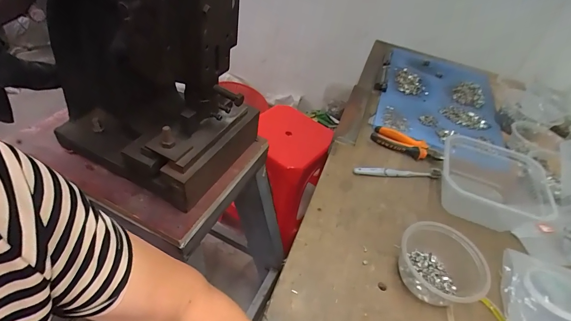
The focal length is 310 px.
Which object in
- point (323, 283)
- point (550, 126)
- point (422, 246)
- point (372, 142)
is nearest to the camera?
point (323, 283)

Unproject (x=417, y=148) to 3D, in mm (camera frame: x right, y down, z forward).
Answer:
(273, -25, 652)

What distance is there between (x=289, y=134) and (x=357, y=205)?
0.557m

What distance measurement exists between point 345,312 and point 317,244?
4.09 inches

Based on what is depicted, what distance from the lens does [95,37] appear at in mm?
505

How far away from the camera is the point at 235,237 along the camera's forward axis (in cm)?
107.1

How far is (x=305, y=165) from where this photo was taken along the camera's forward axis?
95.8cm

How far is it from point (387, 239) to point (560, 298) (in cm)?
23.6

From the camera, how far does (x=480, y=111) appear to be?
833 millimetres

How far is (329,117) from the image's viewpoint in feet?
5.152

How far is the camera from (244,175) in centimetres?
61.9

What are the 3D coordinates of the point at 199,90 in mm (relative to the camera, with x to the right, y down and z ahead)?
(-127, -104, 463)

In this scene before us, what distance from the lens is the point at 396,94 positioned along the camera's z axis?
0.814 meters

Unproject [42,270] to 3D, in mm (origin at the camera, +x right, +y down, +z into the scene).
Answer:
(-163, 74, 211)

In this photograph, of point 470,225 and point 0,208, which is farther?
point 470,225

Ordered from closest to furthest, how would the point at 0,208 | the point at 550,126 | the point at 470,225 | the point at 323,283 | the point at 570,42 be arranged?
the point at 0,208, the point at 323,283, the point at 470,225, the point at 550,126, the point at 570,42

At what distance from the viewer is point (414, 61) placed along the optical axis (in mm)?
965

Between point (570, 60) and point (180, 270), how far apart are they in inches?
55.53

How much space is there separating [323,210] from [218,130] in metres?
0.224

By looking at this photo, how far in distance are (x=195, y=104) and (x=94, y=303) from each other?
1.040ft

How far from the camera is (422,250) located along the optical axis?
481mm

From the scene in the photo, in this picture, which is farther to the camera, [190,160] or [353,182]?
[353,182]

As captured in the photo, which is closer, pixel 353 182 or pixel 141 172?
pixel 141 172
